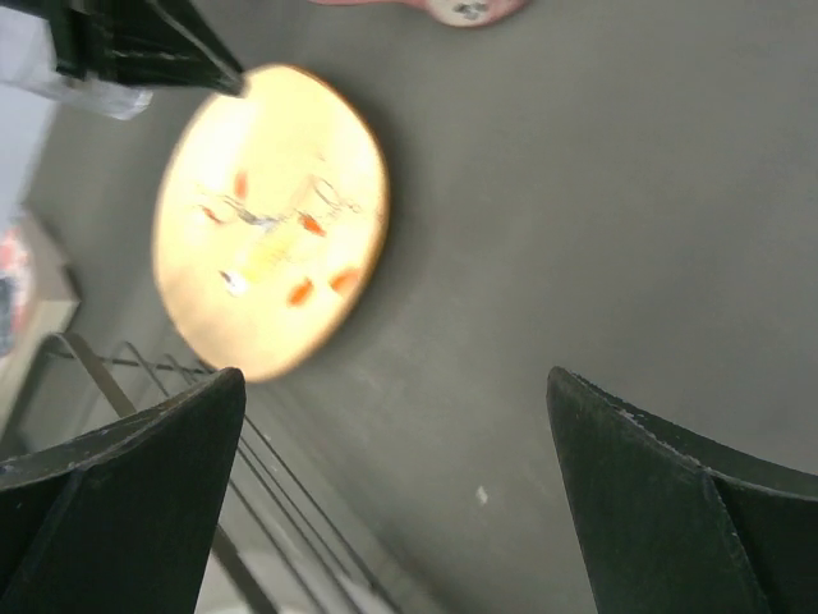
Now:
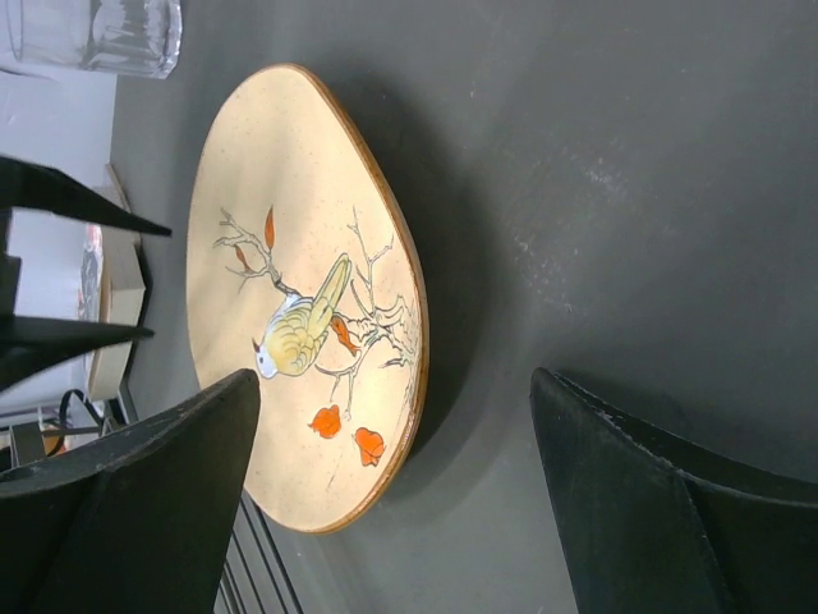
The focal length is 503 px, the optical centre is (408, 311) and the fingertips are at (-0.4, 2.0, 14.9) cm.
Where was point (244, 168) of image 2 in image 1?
[221, 154]
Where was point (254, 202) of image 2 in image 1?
[225, 173]
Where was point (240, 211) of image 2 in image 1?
[210, 182]
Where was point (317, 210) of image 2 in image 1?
[288, 156]
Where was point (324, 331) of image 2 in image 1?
[295, 234]
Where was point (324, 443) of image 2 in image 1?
[297, 308]
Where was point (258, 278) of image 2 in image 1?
[229, 225]
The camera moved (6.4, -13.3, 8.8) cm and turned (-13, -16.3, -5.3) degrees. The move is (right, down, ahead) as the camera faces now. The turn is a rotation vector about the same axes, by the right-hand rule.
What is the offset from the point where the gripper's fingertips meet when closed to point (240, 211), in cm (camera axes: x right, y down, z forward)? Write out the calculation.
Match in image 1: (210, 182)
Lens distortion: small
Without the rotation = (210, 182) rotated by (13, 16.3, 5.3) degrees = (371, 51)
Disparity in y = 51 - 211 = -160 px
Pixels from centre = 51 - 311 = -260 px
Depth = (focal length · move down - pixels from centre · move ahead) / disparity = (503 · (-13.3) - (-260) · 8.8) / (-160) = (-6689.9 - (-2288)) / (-160) = -4401.9 / (-160) = 27.5 cm
Right of the camera = (x - centre x) · depth / focal length = (240 - 408) · 27.5 / 503 = -9.2 cm
Down from the camera = (y - centre y) · depth / focal length = (211 - 311) · 27.5 / 503 = -5.5 cm
From the fingertips = (right, down, depth) - fingertips = (-9.2, -5.5, 27.5) - (-0.4, 2.0, 14.9) = (-8.8, -7.5, 12.6) cm
Between the fingers? no
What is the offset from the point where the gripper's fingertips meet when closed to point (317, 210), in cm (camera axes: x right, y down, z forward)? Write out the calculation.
Match in image 1: (288, 156)
Lens distortion: small
Without the rotation = (288, 156) rotated by (13, 16.3, 5.3) degrees = (450, 19)
Disparity in y = 19 - 210 = -191 px
Pixels from centre = 19 - 311 = -292 px
Depth = (focal length · move down - pixels from centre · move ahead) / disparity = (503 · (-13.3) - (-292) · 8.8) / (-191) = (-6689.9 - (-2569.6)) / (-191) = -4120.3 / (-191) = 21.6 cm
Right of the camera = (x - centre x) · depth / focal length = (317 - 408) · 21.6 / 503 = -3.9 cm
Down from the camera = (y - centre y) · depth / focal length = (210 - 311) · 21.6 / 503 = -4.3 cm
From the fingertips = (right, down, depth) - fingertips = (-3.9, -4.3, 21.6) - (-0.4, 2.0, 14.9) = (-3.5, -6.3, 6.7) cm
Between the fingers? no
